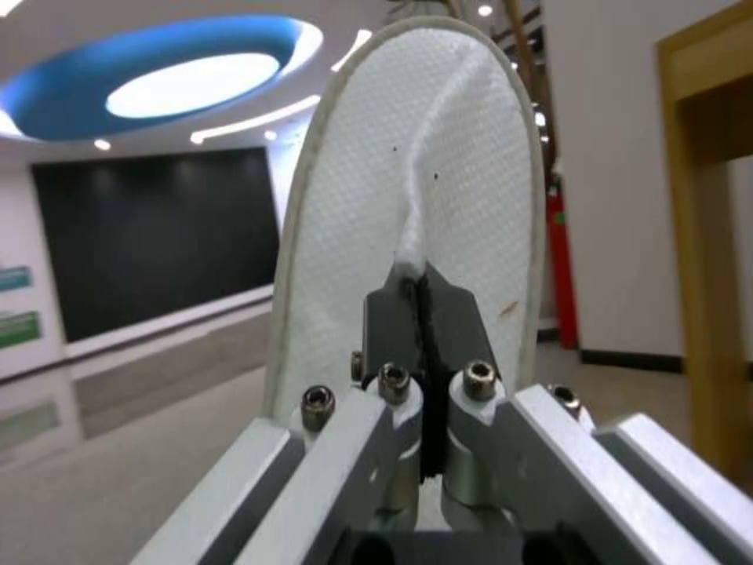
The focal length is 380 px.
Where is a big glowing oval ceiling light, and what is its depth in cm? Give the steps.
Location: (191, 82)
Endpoints: (107, 109), (276, 62)
Size in pixels = sqrt((276 - 107)^2 + (109 - 62)^2) = 175 px
Physical size: about 229.5 cm
Depth = focal length * physical size / size in pixels = 380 * 229.5 / 175 = 498.3 cm
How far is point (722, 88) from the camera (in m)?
0.742
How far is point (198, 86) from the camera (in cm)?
514.8
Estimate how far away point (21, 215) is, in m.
5.493
